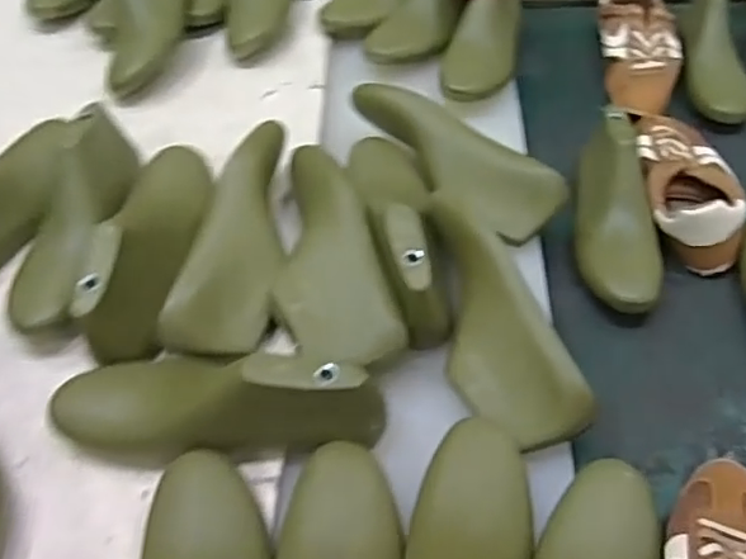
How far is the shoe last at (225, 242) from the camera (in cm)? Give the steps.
Endpoints: (277, 122), (177, 354)
Real size: about 23.5 cm
Size in pixels = sqrt((277 - 177)^2 + (354 - 122)^2) = 253 px
Focal length: about 710 px
Depth = focal length * real size / size in pixels = 710 * 23.5 / 253 = 65.9 cm
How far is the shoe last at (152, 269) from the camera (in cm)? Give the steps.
Endpoints: (182, 147), (105, 364)
Real size: about 21.2 cm
Size in pixels = sqrt((182 - 105)^2 + (364 - 147)^2) = 230 px
Depth = focal length * real size / size in pixels = 710 * 21.2 / 230 = 65.4 cm
